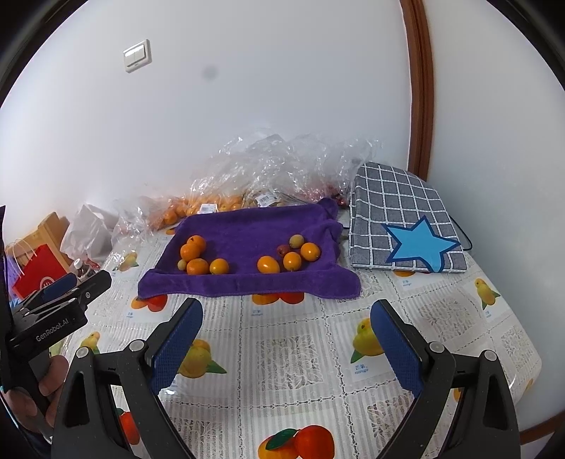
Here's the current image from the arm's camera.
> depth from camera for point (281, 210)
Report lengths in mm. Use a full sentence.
Along the camera's viewing axis, point (281, 210) is 490 mm out.
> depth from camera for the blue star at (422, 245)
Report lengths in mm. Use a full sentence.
Along the camera's viewing axis, the blue star at (422, 245) is 355 mm out.
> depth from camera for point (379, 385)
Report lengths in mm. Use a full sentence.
Along the camera's viewing axis, point (379, 385) is 202 mm out.
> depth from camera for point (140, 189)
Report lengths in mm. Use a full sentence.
Along the camera's viewing axis, point (140, 189) is 601 mm out.
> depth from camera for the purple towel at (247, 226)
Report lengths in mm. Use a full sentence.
Along the camera's viewing axis, the purple towel at (247, 226) is 496 mm out.
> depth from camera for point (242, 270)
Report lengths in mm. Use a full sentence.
Along the camera's viewing axis, point (242, 270) is 386 mm out.
